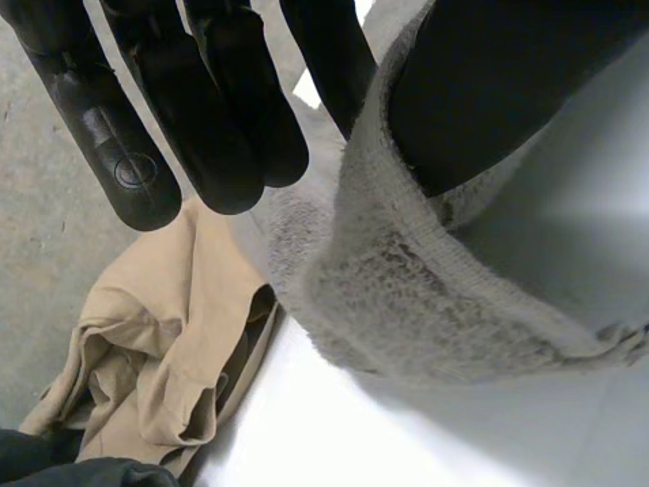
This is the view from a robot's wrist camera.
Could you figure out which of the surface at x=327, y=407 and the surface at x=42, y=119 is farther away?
The surface at x=42, y=119.

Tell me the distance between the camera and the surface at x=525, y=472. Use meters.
0.160 m.

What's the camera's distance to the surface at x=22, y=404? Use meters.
0.582 m.

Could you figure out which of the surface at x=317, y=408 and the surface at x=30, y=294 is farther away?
The surface at x=30, y=294.

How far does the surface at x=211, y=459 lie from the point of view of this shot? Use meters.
0.317 m.

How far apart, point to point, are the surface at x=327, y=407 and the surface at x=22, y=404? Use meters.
0.484 m.

